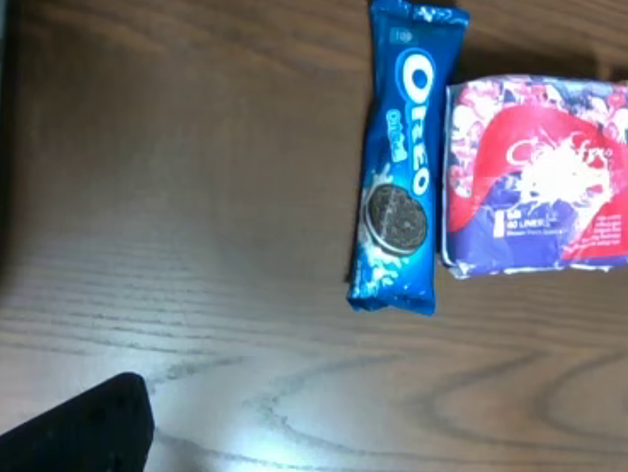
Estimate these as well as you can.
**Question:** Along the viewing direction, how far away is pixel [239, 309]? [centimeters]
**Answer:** Estimated at 36.1 centimetres.

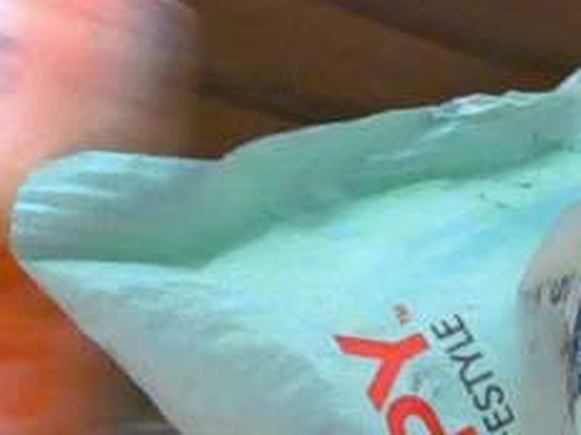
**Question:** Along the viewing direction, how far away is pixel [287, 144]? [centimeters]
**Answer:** Estimated at 9.9 centimetres.

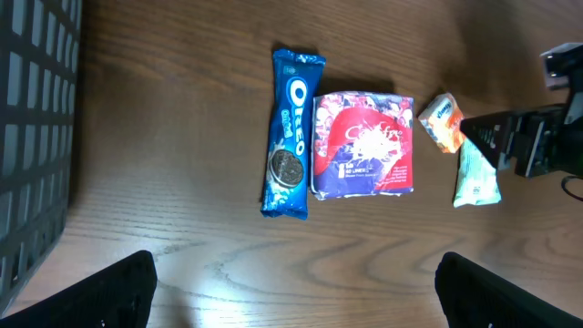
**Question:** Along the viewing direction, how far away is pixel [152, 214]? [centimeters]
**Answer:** Estimated at 32.8 centimetres.

